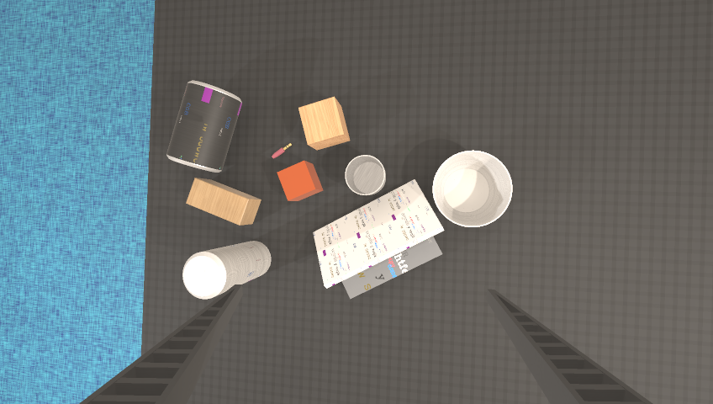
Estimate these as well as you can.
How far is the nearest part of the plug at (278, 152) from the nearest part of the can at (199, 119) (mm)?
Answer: 61 millimetres
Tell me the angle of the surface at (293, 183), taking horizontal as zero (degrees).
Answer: 0°
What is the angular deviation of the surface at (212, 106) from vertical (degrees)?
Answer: 55°
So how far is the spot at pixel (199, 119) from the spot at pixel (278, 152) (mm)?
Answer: 111 millimetres
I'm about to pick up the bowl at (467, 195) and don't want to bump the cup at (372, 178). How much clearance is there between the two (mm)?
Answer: 60 millimetres
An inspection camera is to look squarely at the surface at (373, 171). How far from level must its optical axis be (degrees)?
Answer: 90°
